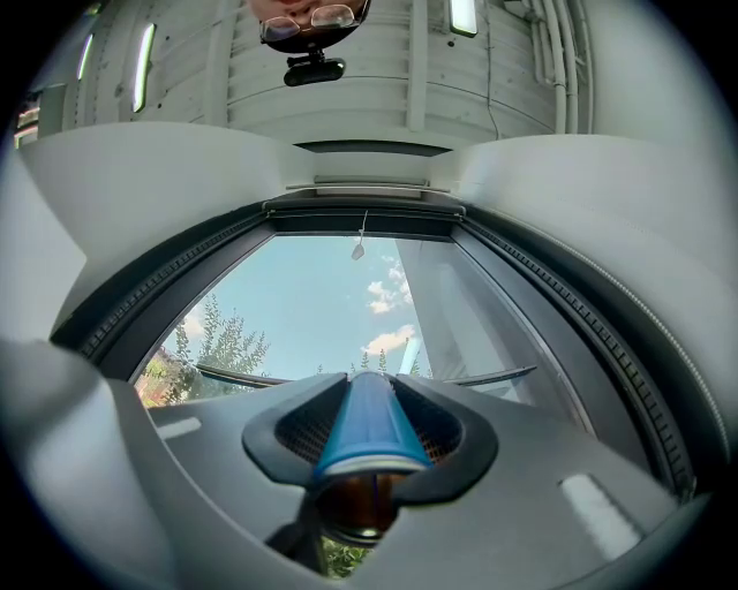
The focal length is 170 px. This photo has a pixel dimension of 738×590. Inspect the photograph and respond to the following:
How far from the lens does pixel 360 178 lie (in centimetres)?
104.4

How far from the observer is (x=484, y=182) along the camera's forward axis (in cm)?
46.5

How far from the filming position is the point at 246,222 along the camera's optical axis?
418 mm

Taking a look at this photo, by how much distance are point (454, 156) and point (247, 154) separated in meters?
0.829

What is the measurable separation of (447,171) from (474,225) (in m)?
0.501

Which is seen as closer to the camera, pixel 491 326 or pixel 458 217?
pixel 491 326

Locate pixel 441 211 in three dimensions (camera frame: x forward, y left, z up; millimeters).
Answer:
(519, -222, 257)

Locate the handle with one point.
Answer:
(366, 424)

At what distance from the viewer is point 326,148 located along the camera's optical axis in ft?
3.396

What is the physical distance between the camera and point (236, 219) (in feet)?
1.333

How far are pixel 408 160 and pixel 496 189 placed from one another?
81.9 centimetres

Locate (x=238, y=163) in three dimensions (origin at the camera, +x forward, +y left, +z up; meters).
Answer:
(0.366, 0.396, 0.374)

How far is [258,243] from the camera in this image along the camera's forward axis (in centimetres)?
48.3

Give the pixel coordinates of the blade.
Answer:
(490, 378)

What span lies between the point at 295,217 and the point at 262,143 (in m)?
0.321

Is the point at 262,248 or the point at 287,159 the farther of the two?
the point at 287,159

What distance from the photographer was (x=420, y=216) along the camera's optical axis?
0.515 metres

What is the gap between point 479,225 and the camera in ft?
1.421

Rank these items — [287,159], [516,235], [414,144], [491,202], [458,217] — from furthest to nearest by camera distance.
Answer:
[414,144], [287,159], [458,217], [491,202], [516,235]
